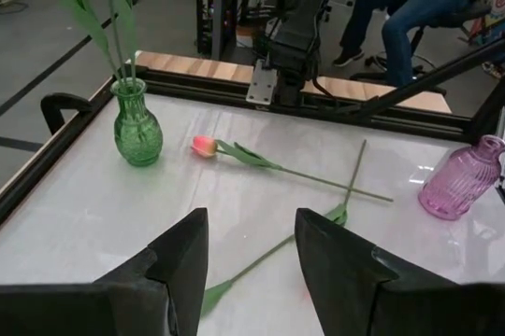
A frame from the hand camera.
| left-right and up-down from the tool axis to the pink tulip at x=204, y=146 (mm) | left 46 / down 78 |
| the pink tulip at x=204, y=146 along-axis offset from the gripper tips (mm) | 394 |
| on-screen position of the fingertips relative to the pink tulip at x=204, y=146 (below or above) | below |
